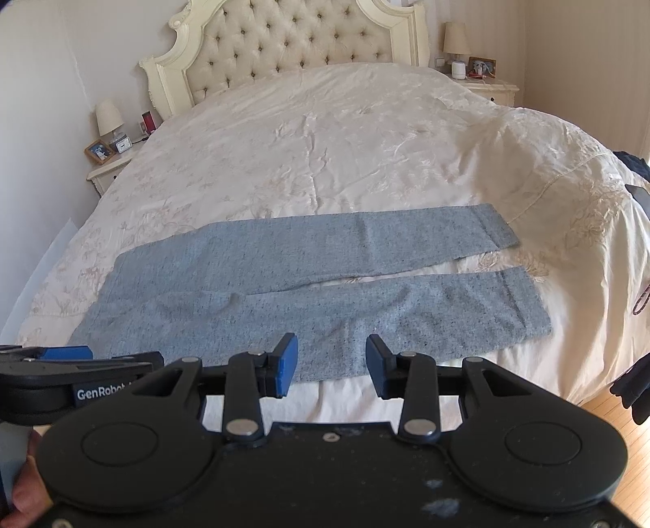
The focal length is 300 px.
The spot at (359,487) has a depth from the camera of 4 cm.
From the viewpoint of this photo, the spot at (407,69) is 136 cm away.
In this image, the depth of the spot at (394,23) is roughly 145 cm.
The spot at (373,509) appears at a camera distance of 4 cm.
